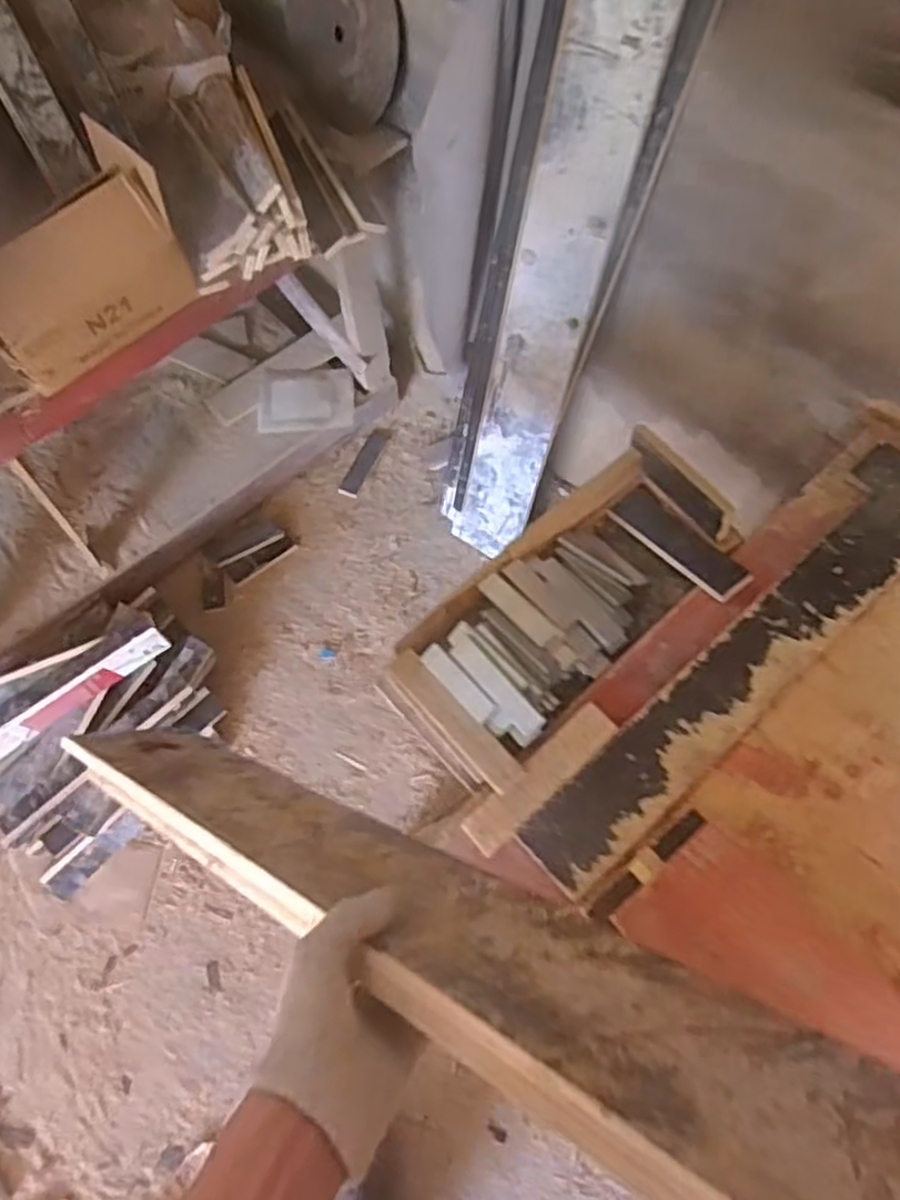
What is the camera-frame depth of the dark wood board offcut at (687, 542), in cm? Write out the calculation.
Edges: (622, 497), (735, 592)
Real size across the view ≈ 17.8 cm
Apparent size = √((735 - 622)² + (592 - 497)²) = 148 px
Focal length ≈ 780 px
Depth = focal length × real size / apparent size = 780 × 17.8 / 148 = 93.8 cm
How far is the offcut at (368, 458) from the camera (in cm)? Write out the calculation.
Edges: (384, 428), (344, 496)
Real size across the view ≈ 18.5 cm
Apparent size = √((384 - 344)² + (496 - 428)²) = 79 px
Depth = focal length × real size / apparent size = 780 × 18.5 / 79 = 182.7 cm
